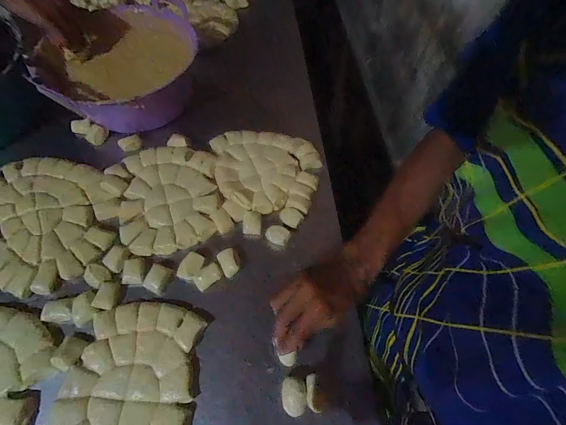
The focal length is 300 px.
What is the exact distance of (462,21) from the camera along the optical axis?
0.794 metres

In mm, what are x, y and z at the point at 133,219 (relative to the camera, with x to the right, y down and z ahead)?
(-250, 12, 507)

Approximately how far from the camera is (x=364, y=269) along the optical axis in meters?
0.389

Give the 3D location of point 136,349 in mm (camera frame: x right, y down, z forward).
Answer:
(-197, 183, 408)

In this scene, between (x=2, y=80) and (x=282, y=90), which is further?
(x=282, y=90)

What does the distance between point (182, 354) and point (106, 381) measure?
97 millimetres

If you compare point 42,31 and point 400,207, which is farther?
point 42,31

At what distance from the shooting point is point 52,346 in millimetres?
408

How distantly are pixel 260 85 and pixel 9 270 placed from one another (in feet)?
2.110

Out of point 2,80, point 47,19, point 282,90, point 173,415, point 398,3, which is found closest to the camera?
point 173,415

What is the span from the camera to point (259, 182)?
0.540m

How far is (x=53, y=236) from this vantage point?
478 millimetres

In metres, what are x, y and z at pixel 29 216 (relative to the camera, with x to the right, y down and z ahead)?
(-0.408, 0.007, 0.488)

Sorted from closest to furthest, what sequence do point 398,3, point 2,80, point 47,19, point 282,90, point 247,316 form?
point 247,316 < point 47,19 < point 2,80 < point 282,90 < point 398,3

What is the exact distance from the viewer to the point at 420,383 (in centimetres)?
30.9

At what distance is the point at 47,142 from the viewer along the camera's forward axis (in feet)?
2.530

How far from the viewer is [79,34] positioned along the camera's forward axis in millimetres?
563

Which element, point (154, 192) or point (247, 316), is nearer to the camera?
point (247, 316)

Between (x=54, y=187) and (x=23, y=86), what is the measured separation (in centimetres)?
31.8

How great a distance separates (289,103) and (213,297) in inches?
24.86

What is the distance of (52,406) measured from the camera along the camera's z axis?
14.66 inches

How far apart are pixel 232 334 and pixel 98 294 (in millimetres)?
202

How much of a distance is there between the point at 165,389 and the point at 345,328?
0.254 m
